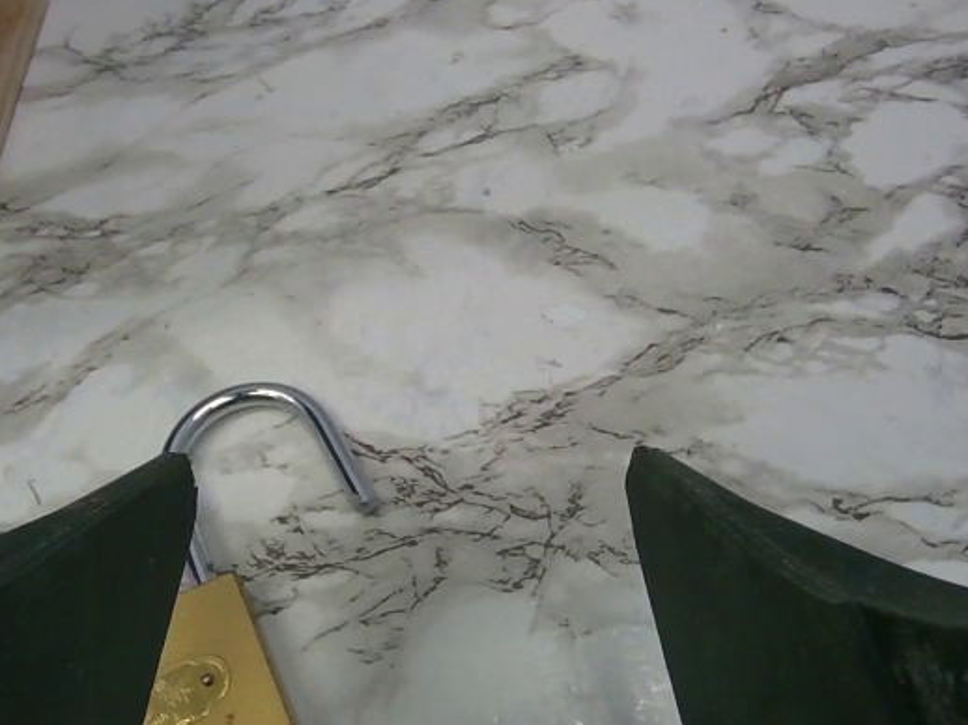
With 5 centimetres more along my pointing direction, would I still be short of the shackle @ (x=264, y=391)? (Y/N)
Y
